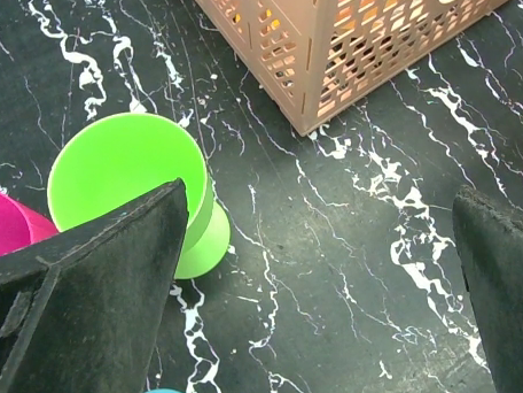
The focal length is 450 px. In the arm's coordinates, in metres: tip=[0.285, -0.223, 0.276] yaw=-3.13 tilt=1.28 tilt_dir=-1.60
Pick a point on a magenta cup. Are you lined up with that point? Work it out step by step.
Magenta cup: pixel (1, 225)
Where the gripper would land if lowered vertically: (287, 280)
Gap right in the image ≈ -0.172 m
Gap up in the image ≈ 0.013 m
Image right, in the arm's axes = (cos(yaw), sin(yaw)) = (cos(-3.13), sin(-3.13)) = (-1.000, -0.012)
Image up, in the arm's axes = (-sin(yaw), cos(yaw)) = (0.012, -1.000)
Move = gap right · image right + gap up · image up = -0.172 · (-1.000, -0.012) + 0.013 · (0.012, -1.000) = (0.172, -0.011) m
New position = tip + move = (0.285, -0.223) + (0.172, -0.011) = (0.457, -0.234) m
Length of the move = √(0.172² + (-0.011)²) = 0.172 m
Lined up (within 0.02 m)? 0.172 ≥ 0.02, so no
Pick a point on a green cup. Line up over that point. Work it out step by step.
Green cup: pixel (123, 154)
Where the gripper would land if lowered vertically: (287, 280)
Gap right in the image ≈ -0.105 m
Gap up in the image ≈ 0.055 m
Image right, in the arm's axes = (cos(yaw), sin(yaw)) = (cos(-3.13), sin(-3.13)) = (-1.000, -0.012)
Image up, in the arm's axes = (-sin(yaw), cos(yaw)) = (0.012, -1.000)
Move = gap right · image right + gap up · image up = -0.105 · (-1.000, -0.012) + 0.055 · (0.012, -1.000) = (0.106, -0.054) m
New position = tip + move = (0.285, -0.223) + (0.106, -0.054) = (0.391, -0.277) m
Length of the move = √(0.106² + (-0.054)²) = 0.119 m
Lined up before the move (within 0.02 m)? 0.119 ≥ 0.02, so no
